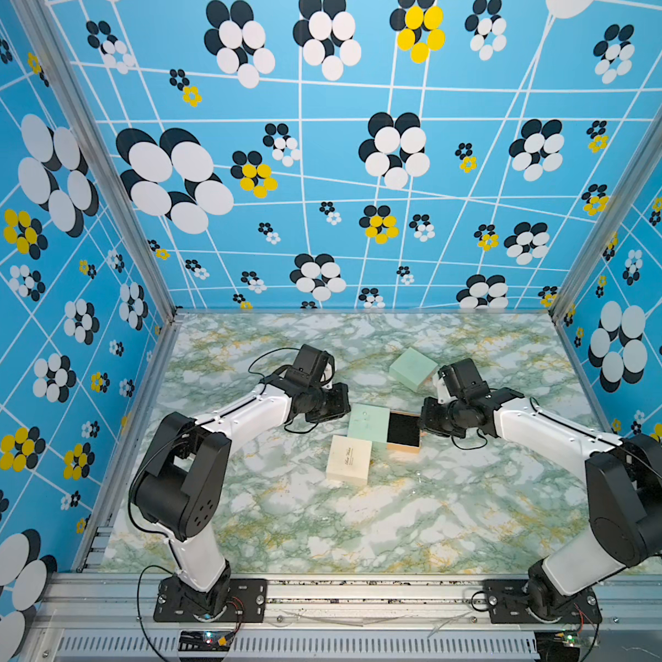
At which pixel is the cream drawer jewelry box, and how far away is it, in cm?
(348, 459), 89.4 cm
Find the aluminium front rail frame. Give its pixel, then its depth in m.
(97, 617), 0.742 m
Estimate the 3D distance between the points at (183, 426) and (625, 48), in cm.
101.0
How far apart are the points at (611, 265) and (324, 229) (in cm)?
73.6
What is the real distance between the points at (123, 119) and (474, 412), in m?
0.908
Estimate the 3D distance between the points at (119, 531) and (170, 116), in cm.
86.0
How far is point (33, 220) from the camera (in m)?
0.729
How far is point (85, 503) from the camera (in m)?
0.869
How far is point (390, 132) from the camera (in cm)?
87.7
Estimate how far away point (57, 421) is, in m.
0.801
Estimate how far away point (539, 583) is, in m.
0.659
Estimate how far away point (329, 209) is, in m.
1.018
